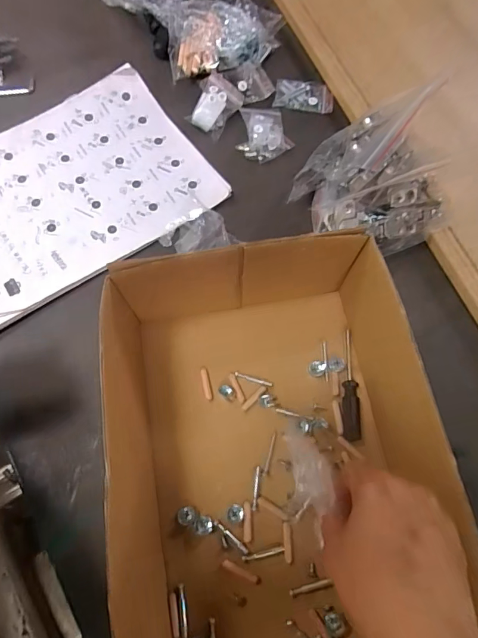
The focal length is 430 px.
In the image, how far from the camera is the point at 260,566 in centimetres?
34.1

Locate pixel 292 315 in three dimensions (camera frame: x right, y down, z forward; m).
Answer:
(0.051, -0.004, 0.405)

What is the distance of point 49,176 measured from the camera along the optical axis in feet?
1.540

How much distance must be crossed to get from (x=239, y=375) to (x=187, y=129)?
0.298m

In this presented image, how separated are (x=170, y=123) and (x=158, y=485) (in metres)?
0.391

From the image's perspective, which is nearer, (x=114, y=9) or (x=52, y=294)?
(x=52, y=294)

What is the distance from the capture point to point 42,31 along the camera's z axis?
562 mm

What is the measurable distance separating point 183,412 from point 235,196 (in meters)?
0.237

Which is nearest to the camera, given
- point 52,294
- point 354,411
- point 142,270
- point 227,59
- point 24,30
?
point 142,270

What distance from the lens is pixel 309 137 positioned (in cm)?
49.6

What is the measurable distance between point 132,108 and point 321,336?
345 millimetres

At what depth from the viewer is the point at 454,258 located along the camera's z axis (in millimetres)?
434

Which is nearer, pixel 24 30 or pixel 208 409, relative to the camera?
pixel 208 409

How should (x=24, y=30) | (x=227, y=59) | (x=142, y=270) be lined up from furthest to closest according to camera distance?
(x=24, y=30) → (x=227, y=59) → (x=142, y=270)

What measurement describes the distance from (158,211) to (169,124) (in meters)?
0.117

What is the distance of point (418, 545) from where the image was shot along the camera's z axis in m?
0.214

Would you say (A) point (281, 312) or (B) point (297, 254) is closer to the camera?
(B) point (297, 254)

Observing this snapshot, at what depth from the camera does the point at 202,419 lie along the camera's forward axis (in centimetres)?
37.8

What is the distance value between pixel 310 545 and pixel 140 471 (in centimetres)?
15.0

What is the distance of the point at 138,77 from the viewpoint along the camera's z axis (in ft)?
1.659

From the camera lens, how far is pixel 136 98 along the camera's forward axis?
505 mm

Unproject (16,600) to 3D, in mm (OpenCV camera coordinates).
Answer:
(-174, 221, 339)

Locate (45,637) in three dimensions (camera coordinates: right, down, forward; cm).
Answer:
(-15.2, 25.1, 34.0)
